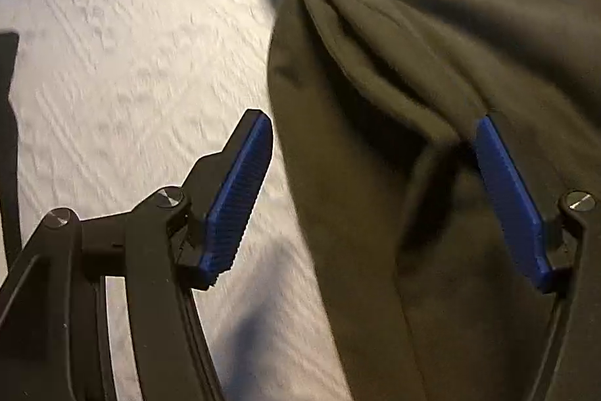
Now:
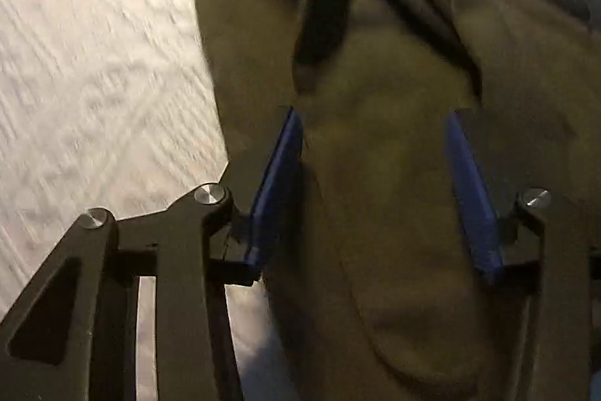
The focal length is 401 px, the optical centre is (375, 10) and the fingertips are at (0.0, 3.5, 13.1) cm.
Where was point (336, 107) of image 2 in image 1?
[439, 287]
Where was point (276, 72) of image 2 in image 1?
[378, 262]
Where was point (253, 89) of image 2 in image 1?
[358, 279]
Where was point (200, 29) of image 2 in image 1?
[295, 201]
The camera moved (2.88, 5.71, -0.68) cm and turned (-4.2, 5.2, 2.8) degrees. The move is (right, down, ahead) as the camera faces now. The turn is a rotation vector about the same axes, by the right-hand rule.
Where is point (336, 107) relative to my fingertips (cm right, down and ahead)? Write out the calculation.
Same point in image 1: (439, 287)
Lens distortion: too large to triangulate
Depth ~ 13.7 cm
Right of the camera = (x - centre x) * depth / focal length = (336 - 375) * 13.7 / 401 = -1.3 cm
Down from the camera = (y - centre y) * depth / focal length = (107 - 10) * 13.7 / 401 = 3.3 cm
From the fingertips = (right, down, depth) - fingertips = (-1.3, 3.3, 13.7) - (0.0, 3.5, 13.1) = (-1.3, -0.2, 0.6) cm
Between the fingers? maybe
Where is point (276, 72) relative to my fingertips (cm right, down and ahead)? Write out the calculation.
Same point in image 1: (378, 262)
Lens distortion: too large to triangulate
Depth ~ 14.3 cm
Right of the camera = (x - centre x) * depth / focal length = (276 - 375) * 14.3 / 401 = -3.5 cm
Down from the camera = (y - centre y) * depth / focal length = (72 - 10) * 14.3 / 401 = 2.2 cm
From the fingertips = (right, down, depth) - fingertips = (-3.5, 2.2, 14.3) - (0.0, 3.5, 13.1) = (-3.5, -1.3, 1.2) cm
Between the fingers? no
